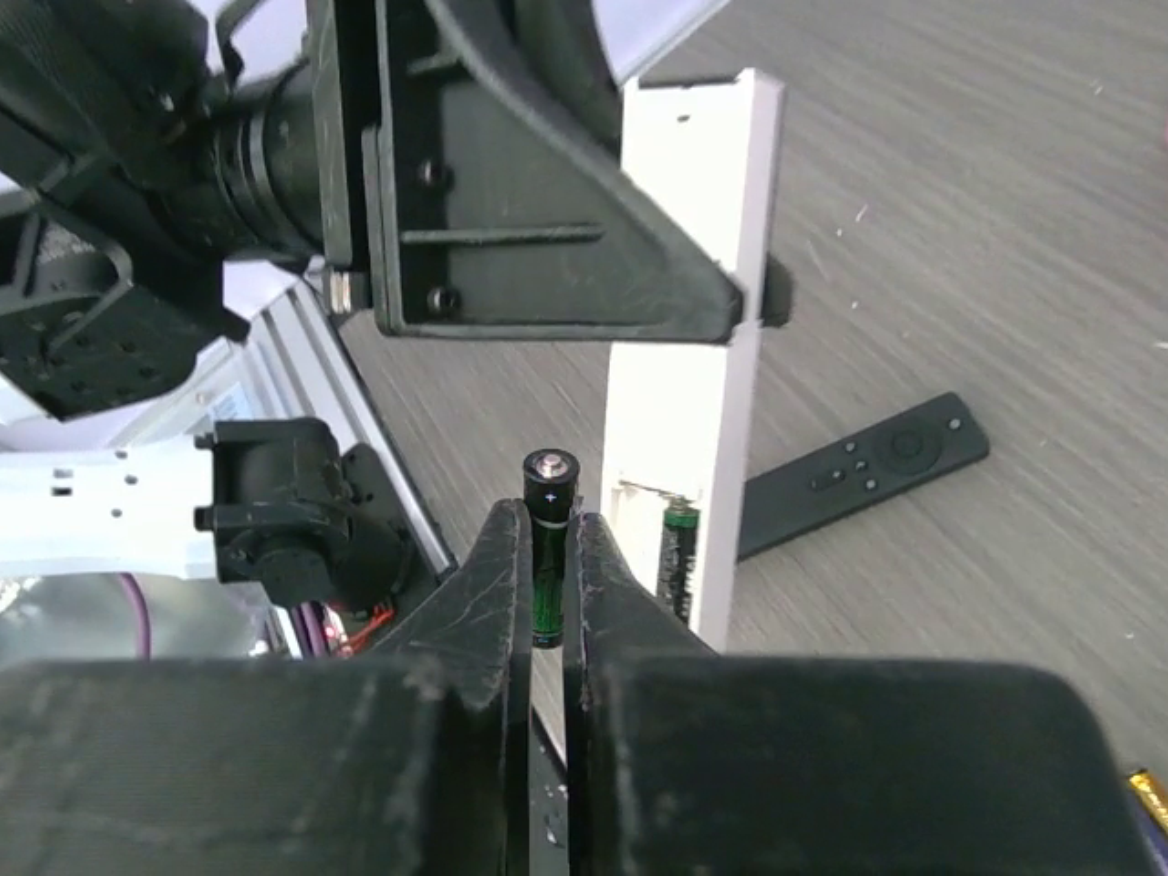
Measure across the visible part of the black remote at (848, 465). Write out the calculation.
Physical size ≈ 3.8 cm
Opposite edges: (838, 441), (866, 506)
Size in pixels = √((866 - 838)² + (506 - 441)²) = 71 px
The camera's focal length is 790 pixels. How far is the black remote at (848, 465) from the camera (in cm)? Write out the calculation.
Distance from the camera = focal length · physical size / size in pixels = 790 · 3.8 / 71 = 42.3 cm
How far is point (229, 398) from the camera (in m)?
0.679
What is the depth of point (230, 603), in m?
0.571
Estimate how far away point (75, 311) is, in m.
0.257
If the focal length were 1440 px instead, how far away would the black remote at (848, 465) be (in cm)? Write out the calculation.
Distance from the camera = focal length · physical size / size in pixels = 1440 · 3.8 / 71 = 77.1 cm
